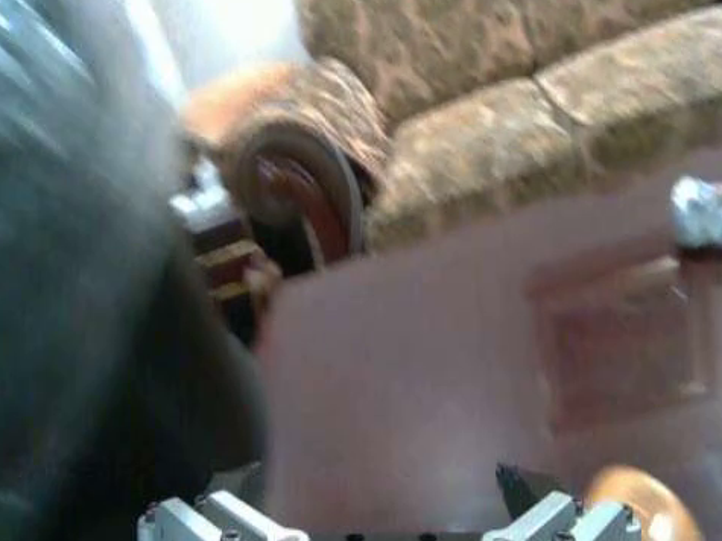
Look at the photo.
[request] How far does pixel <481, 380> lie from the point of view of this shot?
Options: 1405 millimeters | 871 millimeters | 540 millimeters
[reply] 540 millimeters
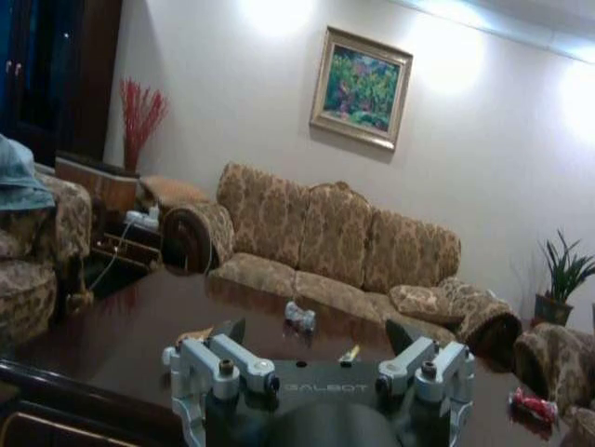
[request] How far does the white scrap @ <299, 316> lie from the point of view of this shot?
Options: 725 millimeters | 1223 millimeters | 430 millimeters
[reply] 1223 millimeters
